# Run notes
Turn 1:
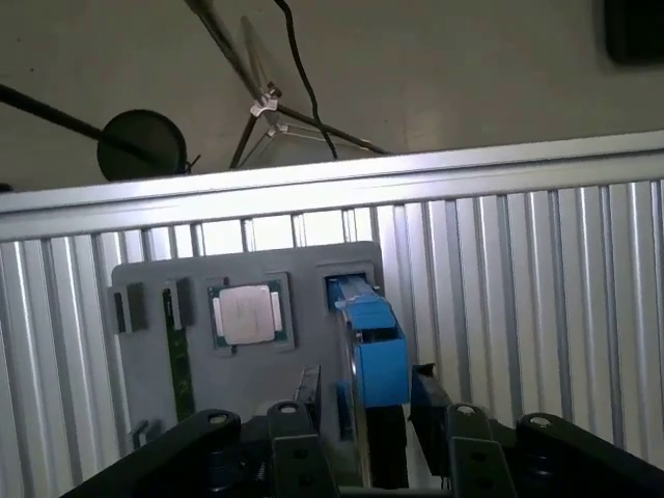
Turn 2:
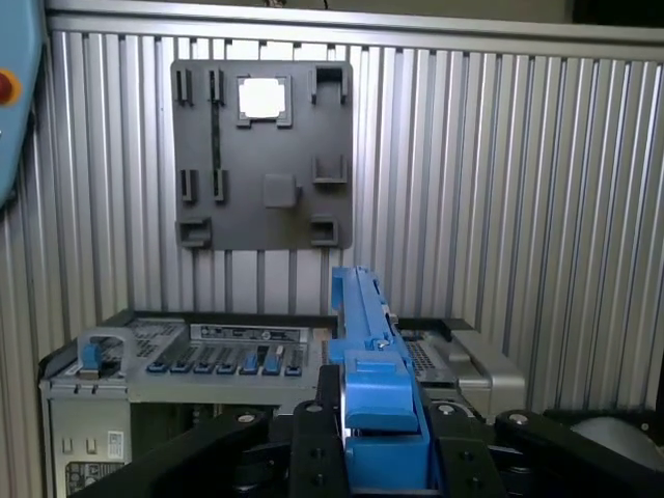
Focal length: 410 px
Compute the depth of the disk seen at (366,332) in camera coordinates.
approx. 15.4 centimeters
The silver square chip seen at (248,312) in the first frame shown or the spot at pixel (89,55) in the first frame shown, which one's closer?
the silver square chip seen at (248,312) in the first frame shown
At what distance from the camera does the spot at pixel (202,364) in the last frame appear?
approx. 37.3 centimeters
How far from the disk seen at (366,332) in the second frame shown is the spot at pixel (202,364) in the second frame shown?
approx. 26.5 centimeters
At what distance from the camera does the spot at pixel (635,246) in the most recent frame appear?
approx. 51.9 centimeters
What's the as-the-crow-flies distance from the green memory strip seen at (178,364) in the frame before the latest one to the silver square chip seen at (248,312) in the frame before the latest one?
approx. 6.3 centimeters
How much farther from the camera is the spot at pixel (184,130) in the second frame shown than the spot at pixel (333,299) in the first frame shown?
16.2 centimeters
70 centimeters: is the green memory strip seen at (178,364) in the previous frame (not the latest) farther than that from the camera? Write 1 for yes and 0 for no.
0
